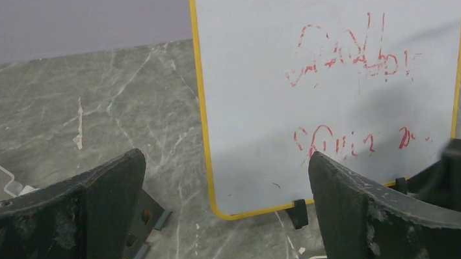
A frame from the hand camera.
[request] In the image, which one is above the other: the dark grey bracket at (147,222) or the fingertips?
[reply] The fingertips.
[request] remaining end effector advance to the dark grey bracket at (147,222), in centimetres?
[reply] About 3.2 cm.
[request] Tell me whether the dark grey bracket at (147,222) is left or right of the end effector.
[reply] Left.
